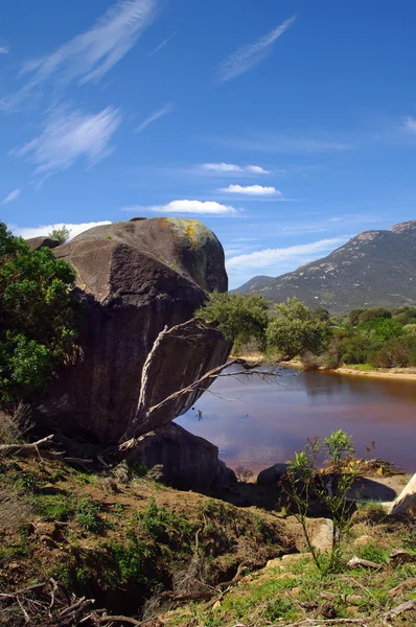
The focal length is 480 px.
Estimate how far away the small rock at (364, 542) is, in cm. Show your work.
Opposite edges: (354, 545), (371, 536)
True span: about 37.6 cm
Span in pixels = sqrt((371 - 354)^2 + (545 - 536)^2) = 19 px
Depth = focal length * true span / span in pixels = 480 * 37.6 / 19 = 949.9 cm
